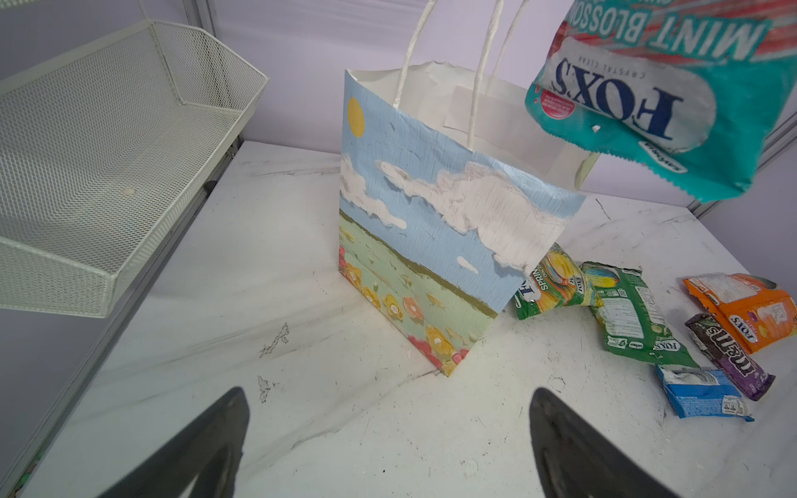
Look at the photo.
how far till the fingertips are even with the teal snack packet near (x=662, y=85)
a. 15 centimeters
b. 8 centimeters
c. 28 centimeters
b.
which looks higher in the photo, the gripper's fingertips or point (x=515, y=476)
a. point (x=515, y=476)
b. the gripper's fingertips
b.
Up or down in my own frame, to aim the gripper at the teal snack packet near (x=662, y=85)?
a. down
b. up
b.
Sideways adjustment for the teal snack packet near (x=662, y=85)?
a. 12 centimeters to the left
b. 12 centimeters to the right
b.
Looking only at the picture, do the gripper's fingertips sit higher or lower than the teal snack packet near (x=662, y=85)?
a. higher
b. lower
b.
